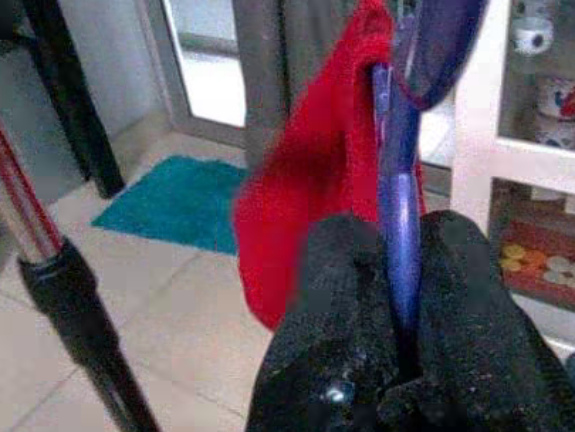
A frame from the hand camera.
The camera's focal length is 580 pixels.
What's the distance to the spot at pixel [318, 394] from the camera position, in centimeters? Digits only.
5.9
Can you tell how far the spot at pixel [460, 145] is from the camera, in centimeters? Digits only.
73.6
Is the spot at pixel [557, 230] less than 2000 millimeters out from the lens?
Yes
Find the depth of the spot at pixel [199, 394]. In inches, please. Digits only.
40.0
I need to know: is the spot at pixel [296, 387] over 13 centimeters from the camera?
No
